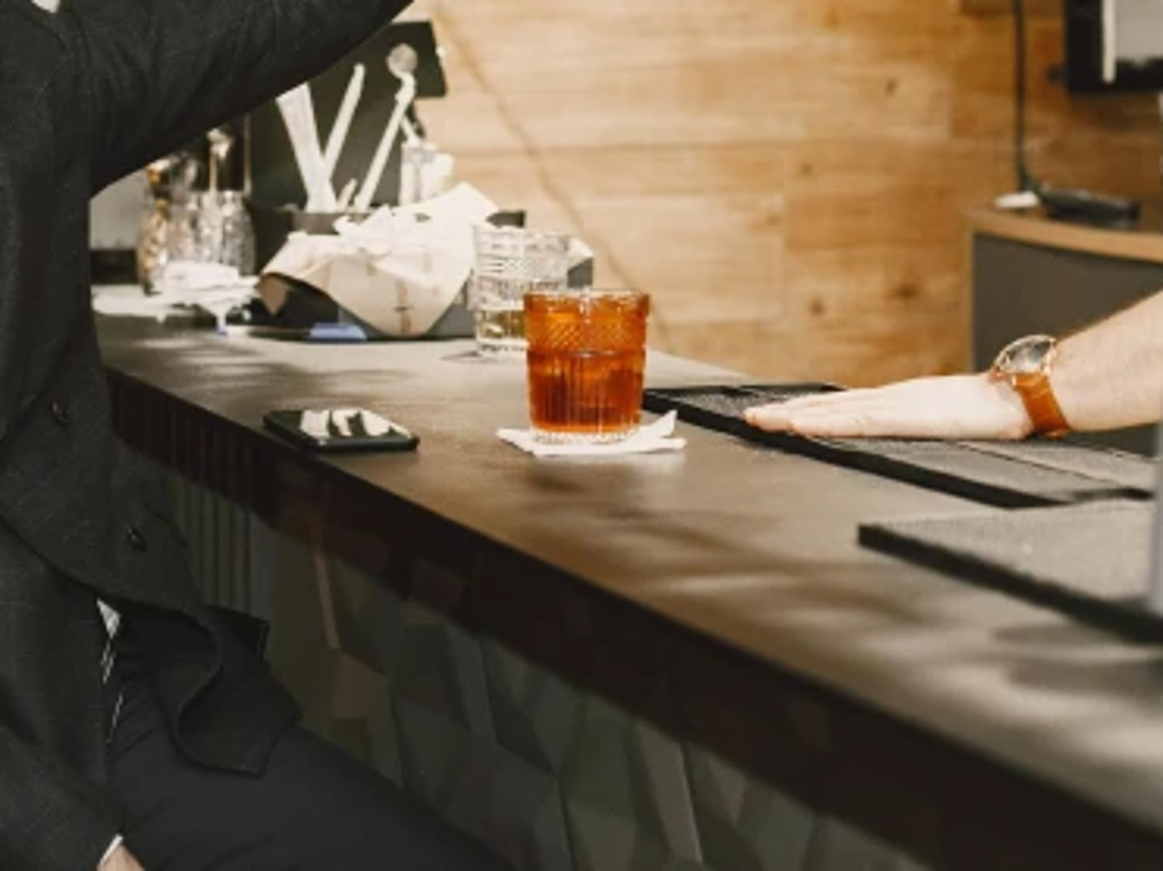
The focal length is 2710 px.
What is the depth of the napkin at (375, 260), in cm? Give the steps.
Edges: (258, 282), (494, 210)
True span ≈ 29.3 cm
Apparent span = √((494 - 258)² + (282 - 210)²) = 247 px
Depth = focal length · true span / apparent span = 2710 · 29.3 / 247 = 321.5 cm
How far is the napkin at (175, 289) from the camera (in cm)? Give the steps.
Edges: (96, 283), (254, 294)
True span ≈ 21.1 cm
Apparent span = √((254 - 96)² + (294 - 283)²) = 158 px
Depth = focal length · true span / apparent span = 2710 · 21.1 / 158 = 361.9 cm
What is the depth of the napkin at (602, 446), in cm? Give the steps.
Edges: (498, 438), (677, 422)
True span ≈ 16.0 cm
Apparent span = √((677 - 498)² + (438 - 422)²) = 180 px
Depth = focal length · true span / apparent span = 2710 · 16.0 / 180 = 240.9 cm
